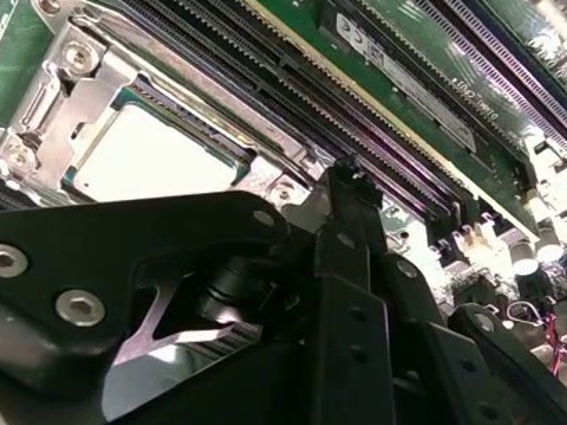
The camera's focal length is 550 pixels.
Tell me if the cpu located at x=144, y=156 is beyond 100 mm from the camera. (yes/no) yes
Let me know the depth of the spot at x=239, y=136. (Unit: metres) 0.162 m
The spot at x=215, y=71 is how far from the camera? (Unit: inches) 5.9 in
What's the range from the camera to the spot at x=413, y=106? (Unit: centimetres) 12.6 cm
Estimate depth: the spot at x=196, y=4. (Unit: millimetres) 134 mm
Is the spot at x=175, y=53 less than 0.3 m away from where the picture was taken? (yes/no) yes
